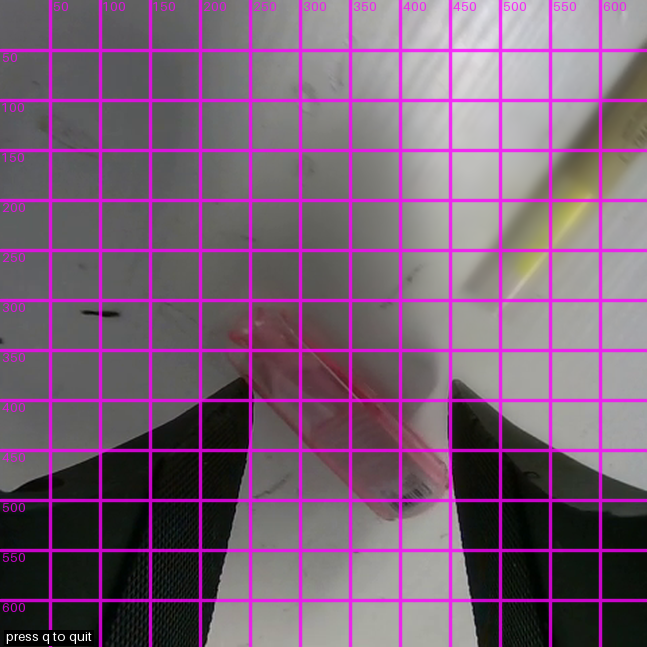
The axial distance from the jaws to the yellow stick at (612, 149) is 3.0cm.
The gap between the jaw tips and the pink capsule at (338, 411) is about 0.7cm.
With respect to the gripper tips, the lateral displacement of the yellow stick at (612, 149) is 6.3cm to the right.
